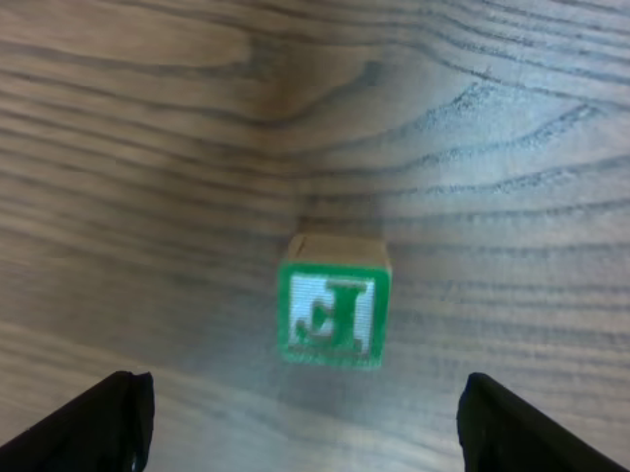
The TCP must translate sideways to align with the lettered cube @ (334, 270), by 1.4 cm right.
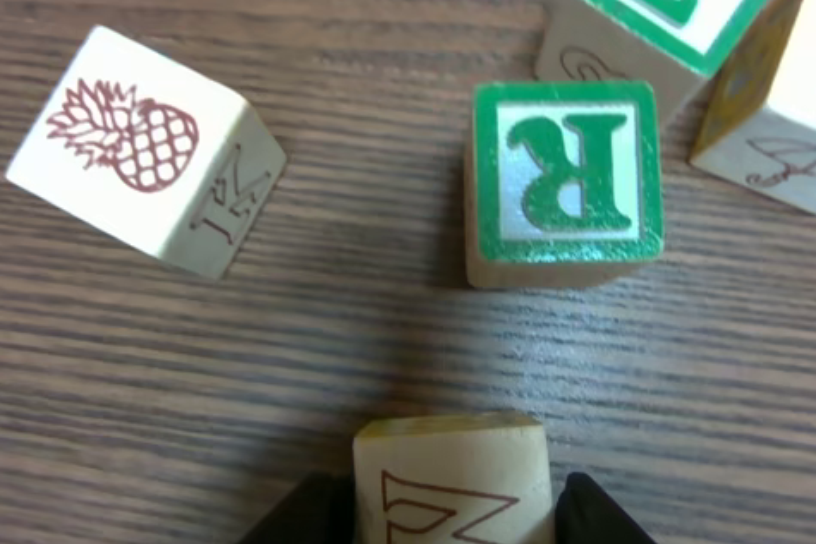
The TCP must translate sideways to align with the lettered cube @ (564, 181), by 2.1 cm right.
